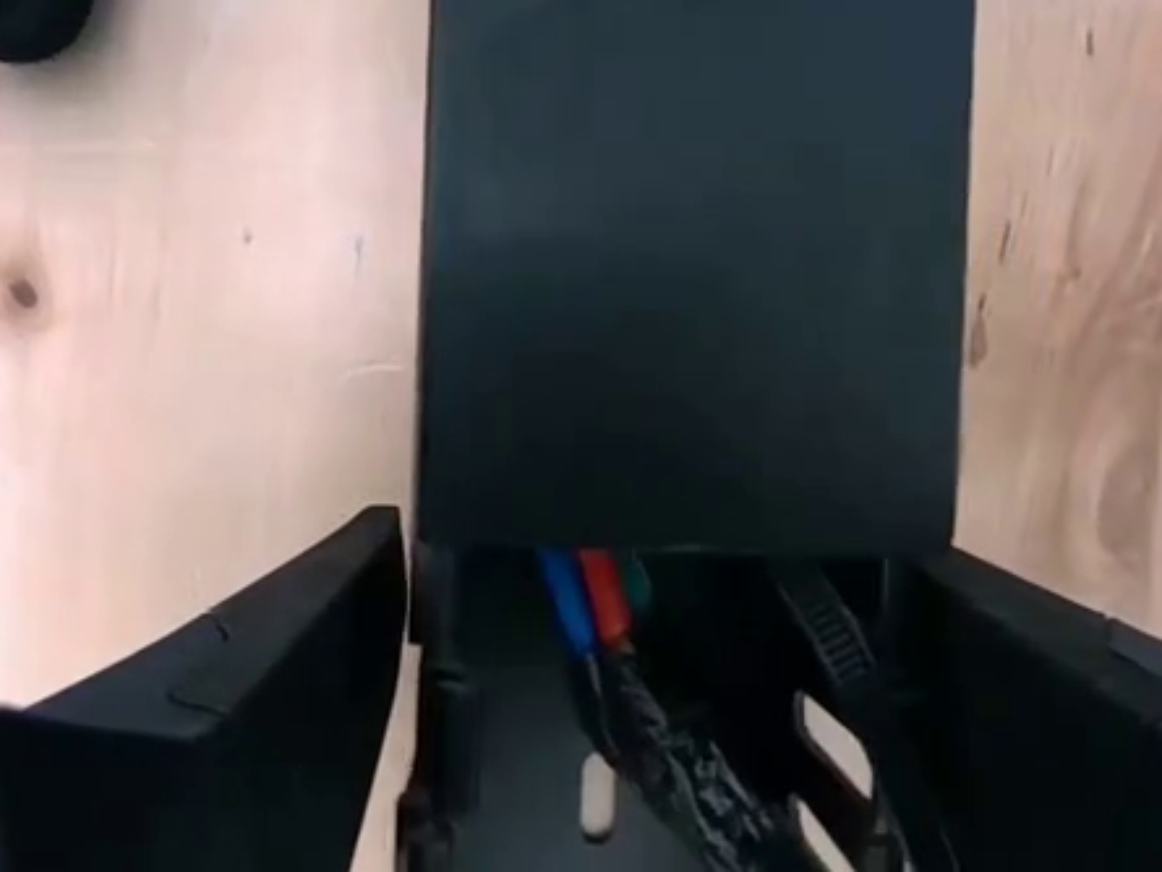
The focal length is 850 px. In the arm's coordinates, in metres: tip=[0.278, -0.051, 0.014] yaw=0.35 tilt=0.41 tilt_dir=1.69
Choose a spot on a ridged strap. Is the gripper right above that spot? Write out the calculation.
Ridged strap: at (829, 635)
Spot straight below the gripper: (638, 558)
Offset right in the picture ≈ 0.016 m
Offset up in the picture ≈ -0.006 m
Picture right, in the arm's axes = (cos(yaw), sin(yaw)) = (cos(0.35), sin(0.35)) = (0.939, 0.343)
Picture up, in the arm's axes = (-sin(yaw), cos(yaw)) = (-0.343, 0.939)
Move = offset right × picture right + offset up × picture up = 0.016 × (0.939, 0.343) + (-0.006) × (-0.343, 0.939) = (0.017, 0.000) m
Target = tip + move = (0.278, -0.051) + (0.017, 0.000) = (0.295, -0.051) m
Length of the move = √(0.017² + 0.000²) = 0.017 m
Lined up (within 0.02 m)? 0.017 < 0.02, so yes
